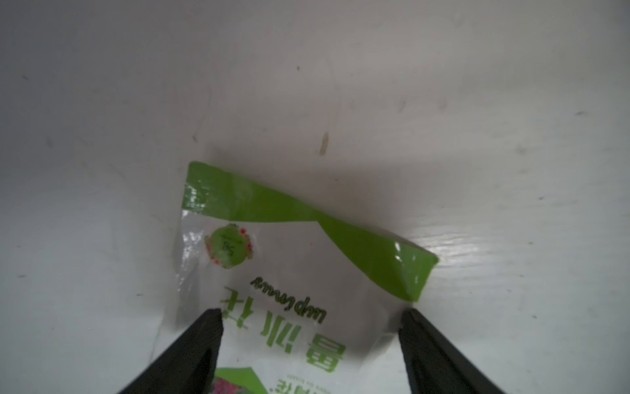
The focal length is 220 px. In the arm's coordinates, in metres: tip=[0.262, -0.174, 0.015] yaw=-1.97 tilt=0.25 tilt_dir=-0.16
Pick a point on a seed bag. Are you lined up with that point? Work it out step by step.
Seed bag: pixel (311, 285)
Spot straight below the gripper: (311, 317)
Gap right in the picture ≈ 0.000 m
Gap up in the picture ≈ 0.014 m
Picture right, in the arm's axes = (cos(yaw), sin(yaw)) = (cos(-1.97), sin(-1.97)) = (-0.389, -0.921)
Picture up, in the arm's axes = (-sin(yaw), cos(yaw)) = (0.921, -0.389)
Move = gap right × picture right + gap up × picture up = 0.000 × (-0.389, -0.921) + 0.014 × (0.921, -0.389) = (0.013, -0.005) m
New position = tip + move = (0.262, -0.174) + (0.013, -0.005) = (0.275, -0.179) m
Length of the move = √(0.013² + (-0.005)²) = 0.014 m
Lined up (within 0.02 m)? 0.014 < 0.02, so yes
